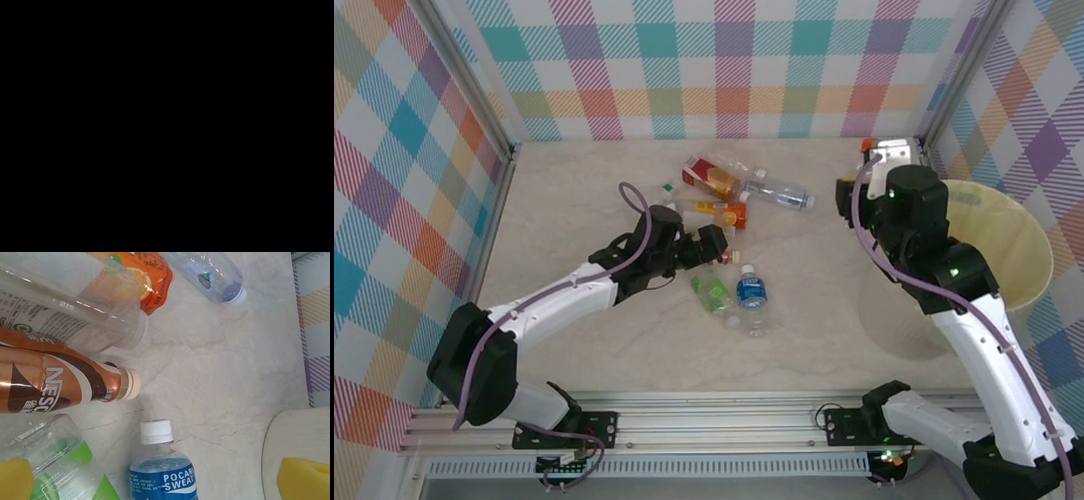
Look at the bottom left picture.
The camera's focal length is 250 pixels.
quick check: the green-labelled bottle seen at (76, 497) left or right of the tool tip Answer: Left
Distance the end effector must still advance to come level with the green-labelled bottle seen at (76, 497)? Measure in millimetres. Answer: 42 mm
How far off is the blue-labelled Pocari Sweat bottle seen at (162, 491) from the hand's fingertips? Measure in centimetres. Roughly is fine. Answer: 13 cm
